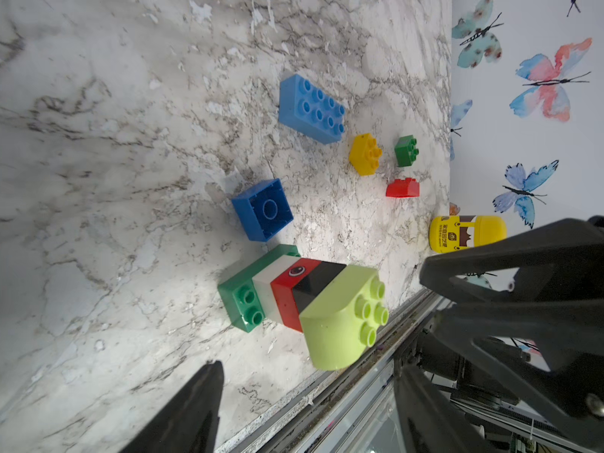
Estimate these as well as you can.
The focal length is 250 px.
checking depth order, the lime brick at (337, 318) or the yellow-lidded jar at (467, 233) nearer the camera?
the lime brick
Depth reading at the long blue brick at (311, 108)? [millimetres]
about 216 millimeters
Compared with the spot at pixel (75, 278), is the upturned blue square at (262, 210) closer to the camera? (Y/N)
N
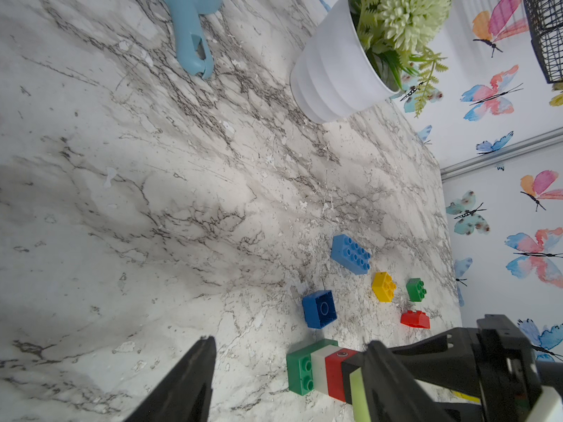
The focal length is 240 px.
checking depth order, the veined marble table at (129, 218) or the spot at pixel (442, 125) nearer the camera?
the veined marble table at (129, 218)
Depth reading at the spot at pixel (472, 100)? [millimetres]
about 632 millimeters
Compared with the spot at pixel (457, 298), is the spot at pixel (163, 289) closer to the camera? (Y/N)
Y
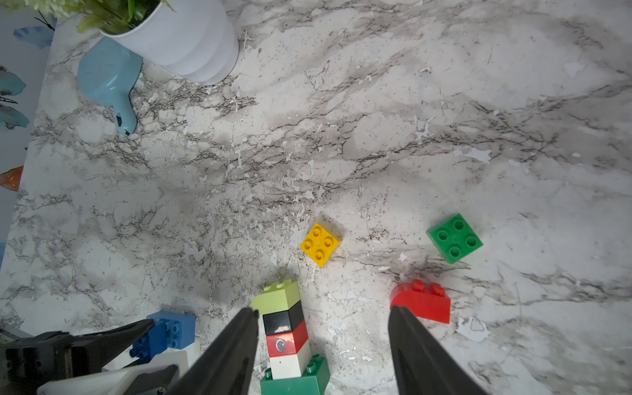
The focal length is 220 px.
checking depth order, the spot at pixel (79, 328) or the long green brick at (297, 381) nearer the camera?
the long green brick at (297, 381)
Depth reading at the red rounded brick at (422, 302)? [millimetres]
about 192 millimeters
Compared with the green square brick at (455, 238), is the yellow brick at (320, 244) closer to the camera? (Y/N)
N
